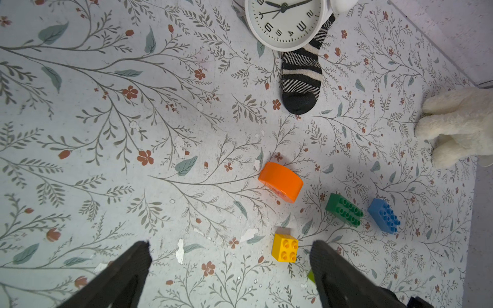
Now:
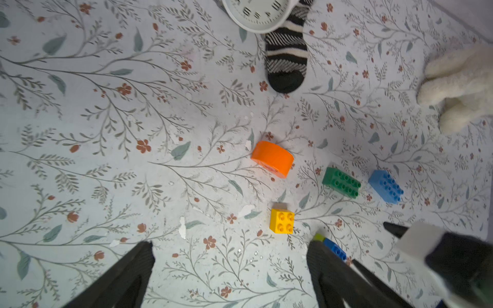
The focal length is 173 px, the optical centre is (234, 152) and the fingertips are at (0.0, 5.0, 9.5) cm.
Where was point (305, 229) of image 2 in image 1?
[306, 256]
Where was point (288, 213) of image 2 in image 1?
[293, 241]
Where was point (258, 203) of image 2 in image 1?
[261, 227]
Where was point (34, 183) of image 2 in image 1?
[10, 192]
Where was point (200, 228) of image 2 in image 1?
[200, 252]
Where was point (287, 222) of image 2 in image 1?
[291, 250]
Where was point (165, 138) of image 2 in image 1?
[170, 151]
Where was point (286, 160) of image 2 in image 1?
[296, 185]
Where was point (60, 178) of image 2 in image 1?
[42, 188]
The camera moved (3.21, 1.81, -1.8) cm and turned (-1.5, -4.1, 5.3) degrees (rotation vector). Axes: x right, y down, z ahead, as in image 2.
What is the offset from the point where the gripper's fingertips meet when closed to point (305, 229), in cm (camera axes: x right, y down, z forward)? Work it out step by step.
Same point in image 1: (306, 256)
Lens distortion: small
Corrected for the turn = (306, 256) rotated by (1.5, 4.1, -5.3) degrees = (329, 246)
Parallax in x = 329 − 305 = 24 px
Pixels from centre = 329 − 234 = 95 px
Depth = (focal length × move right − pixels from centre × move ahead) / parallax = (173 × 3.21 − 95 × (-1.8)) / 24 = (555.33 − (-171)) / 24 = 726.33 / 24 = 30.3 cm
Right of the camera ≈ 12.4 cm
Down from the camera ≈ 12.6 cm
Offset = (right, down, depth) − fingertips = (12.4, 12.6, 30.3) − (0.0, 5.0, 9.5) = (12.4, 7.6, 20.8) cm
If I closed now, would that point be between the fingertips? no
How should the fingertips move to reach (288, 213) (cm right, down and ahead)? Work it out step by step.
Same point in image 1: (293, 241)
Lens distortion: small
Corrected for the turn = (293, 241) rotated by (1.5, 4.1, -5.3) degrees = (314, 231)
Parallax in x = 314 − 288 = 26 px
Pixels from centre = 314 − 234 = 80 px
Depth = (focal length × move right − pixels from centre × move ahead) / parallax = (173 × 3.21 − 80 × (-1.8)) / 26 = (555.33 − (-144)) / 26 = 699.33 / 26 = 26.9 cm
Right of the camera ≈ 8.4 cm
Down from the camera ≈ 8.9 cm
Offset = (right, down, depth) − fingertips = (8.4, 8.9, 26.9) − (0.0, 5.0, 9.5) = (8.4, 3.9, 17.4) cm
If I closed now, would that point be between the fingertips? no
